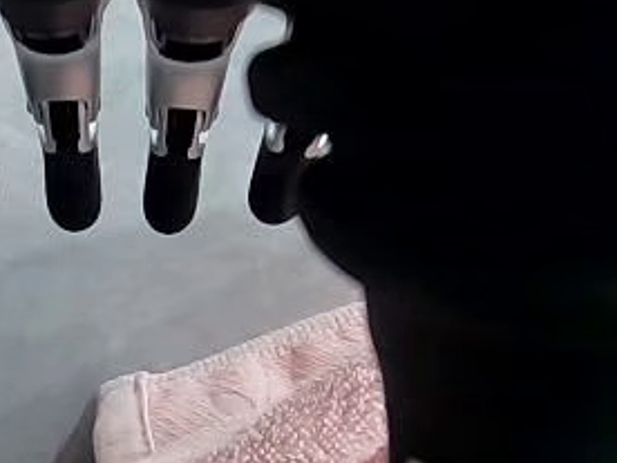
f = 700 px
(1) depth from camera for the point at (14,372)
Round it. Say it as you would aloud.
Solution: Twenty-four centimetres
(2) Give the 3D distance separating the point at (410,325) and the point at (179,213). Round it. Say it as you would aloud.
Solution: Eleven centimetres
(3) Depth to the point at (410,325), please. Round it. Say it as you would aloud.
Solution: Seven centimetres
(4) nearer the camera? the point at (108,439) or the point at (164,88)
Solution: The point at (164,88)
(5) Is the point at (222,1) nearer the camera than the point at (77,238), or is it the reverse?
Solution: The point at (222,1)
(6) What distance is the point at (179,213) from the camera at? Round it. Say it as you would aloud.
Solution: Eighteen centimetres
